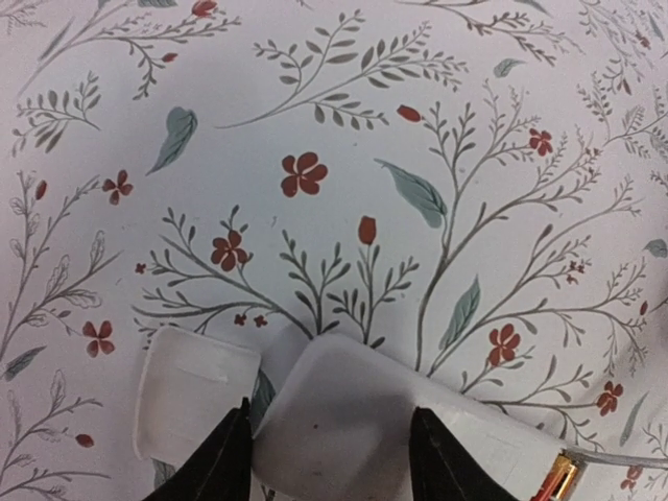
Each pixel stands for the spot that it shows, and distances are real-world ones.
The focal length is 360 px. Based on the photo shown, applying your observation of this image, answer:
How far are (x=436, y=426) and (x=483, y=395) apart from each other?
0.153 ft

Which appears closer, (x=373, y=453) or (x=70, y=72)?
(x=373, y=453)

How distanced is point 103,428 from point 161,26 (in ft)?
0.54

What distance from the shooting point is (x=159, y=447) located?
0.10m

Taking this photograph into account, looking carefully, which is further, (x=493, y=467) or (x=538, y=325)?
(x=538, y=325)

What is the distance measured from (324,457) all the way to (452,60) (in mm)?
158

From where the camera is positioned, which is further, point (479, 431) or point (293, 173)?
point (293, 173)

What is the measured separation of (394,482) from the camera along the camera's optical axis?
0.09 m

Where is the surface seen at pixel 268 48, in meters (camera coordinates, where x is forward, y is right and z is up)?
(0.126, -0.025, 0.079)

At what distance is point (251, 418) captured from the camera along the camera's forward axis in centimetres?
10.6

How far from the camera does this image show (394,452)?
9.4 centimetres

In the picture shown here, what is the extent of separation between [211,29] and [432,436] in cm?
16.4

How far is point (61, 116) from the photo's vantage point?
0.11 m

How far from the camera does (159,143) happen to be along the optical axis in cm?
11.6

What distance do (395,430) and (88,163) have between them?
0.14 metres

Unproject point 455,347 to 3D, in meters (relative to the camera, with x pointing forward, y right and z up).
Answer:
(0.116, 0.044, -0.036)

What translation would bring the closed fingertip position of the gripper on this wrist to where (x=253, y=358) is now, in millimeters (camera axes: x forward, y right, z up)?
(15, -25, 16)

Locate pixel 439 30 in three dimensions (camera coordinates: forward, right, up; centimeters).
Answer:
(13.6, 4.9, 9.7)

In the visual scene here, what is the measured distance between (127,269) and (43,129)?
0.08 meters

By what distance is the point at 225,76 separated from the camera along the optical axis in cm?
12.3

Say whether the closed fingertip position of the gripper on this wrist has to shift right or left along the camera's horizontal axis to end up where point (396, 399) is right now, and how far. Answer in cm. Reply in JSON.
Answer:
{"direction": "right", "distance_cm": 1.8}

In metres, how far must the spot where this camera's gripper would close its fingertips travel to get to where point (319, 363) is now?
0.02

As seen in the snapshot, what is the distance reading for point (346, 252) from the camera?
4.62 inches

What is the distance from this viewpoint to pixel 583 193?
13.2cm

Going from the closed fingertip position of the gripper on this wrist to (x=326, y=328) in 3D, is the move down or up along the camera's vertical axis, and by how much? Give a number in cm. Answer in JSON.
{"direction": "up", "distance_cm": 2.5}
